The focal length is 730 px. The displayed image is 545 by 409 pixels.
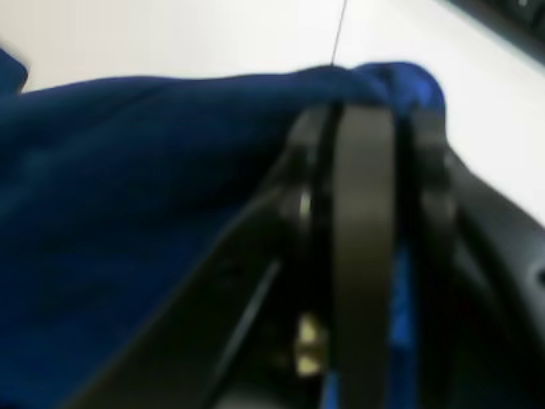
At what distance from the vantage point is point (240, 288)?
0.269ft

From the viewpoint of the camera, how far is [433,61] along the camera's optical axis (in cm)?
40.7

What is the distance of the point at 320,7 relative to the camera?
404 millimetres

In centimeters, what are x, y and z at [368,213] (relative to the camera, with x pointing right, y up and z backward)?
(1.3, -0.1, -9.4)

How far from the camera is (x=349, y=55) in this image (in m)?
0.397

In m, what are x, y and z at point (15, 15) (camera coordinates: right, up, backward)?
(-0.119, 0.090, -0.373)

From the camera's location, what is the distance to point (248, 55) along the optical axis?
387 mm

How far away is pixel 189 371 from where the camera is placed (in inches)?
2.80

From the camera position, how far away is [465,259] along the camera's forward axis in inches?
3.39

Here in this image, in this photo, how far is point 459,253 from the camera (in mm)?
87

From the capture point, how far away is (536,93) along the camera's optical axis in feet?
1.351
